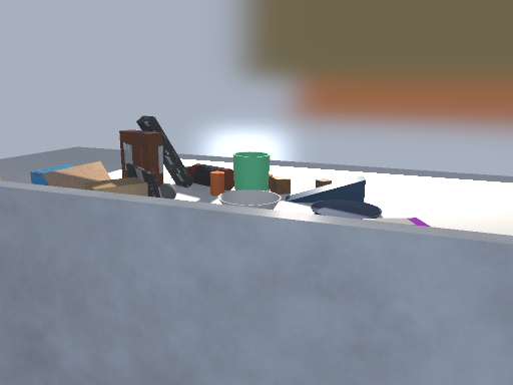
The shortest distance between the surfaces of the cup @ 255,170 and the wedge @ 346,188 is 1.6 inches.
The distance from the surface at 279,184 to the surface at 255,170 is 4.0 inches.
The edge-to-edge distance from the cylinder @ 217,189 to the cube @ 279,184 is 4.4 inches.
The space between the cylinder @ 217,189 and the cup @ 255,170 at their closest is 1.1 inches.
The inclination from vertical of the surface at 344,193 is 0°.
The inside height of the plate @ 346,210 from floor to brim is 0.4 inches.
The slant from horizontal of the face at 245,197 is 58°.
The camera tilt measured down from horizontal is 14°.
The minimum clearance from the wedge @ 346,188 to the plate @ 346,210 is 0.4 inches.
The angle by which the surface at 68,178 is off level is 56°.
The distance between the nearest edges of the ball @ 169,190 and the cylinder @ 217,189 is 3.4 inches.
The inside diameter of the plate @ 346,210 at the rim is 5.2 inches.
